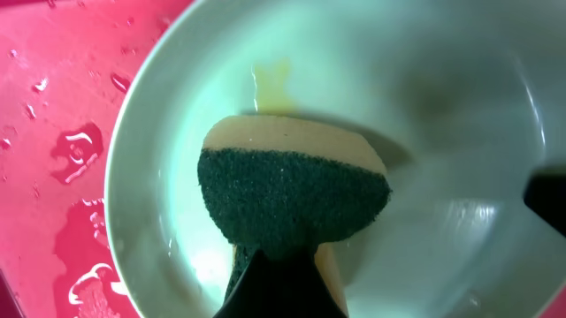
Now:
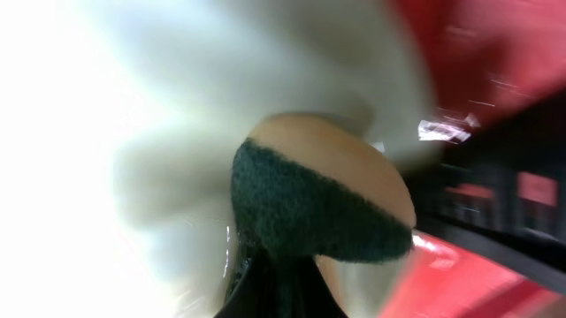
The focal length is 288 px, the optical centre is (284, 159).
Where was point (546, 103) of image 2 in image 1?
moved
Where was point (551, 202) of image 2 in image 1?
out of view
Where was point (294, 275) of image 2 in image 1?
on the gripper
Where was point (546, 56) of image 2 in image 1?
out of view
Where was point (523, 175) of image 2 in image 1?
out of view
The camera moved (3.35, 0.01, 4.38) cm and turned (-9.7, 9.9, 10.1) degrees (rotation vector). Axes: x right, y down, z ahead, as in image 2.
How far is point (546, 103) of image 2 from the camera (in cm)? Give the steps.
In image 1: it moved, so can't triangulate
Depth by eye: about 8.6 cm
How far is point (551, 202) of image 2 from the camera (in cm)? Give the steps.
In image 1: out of view, so can't triangulate
Depth by eye: about 8.4 cm
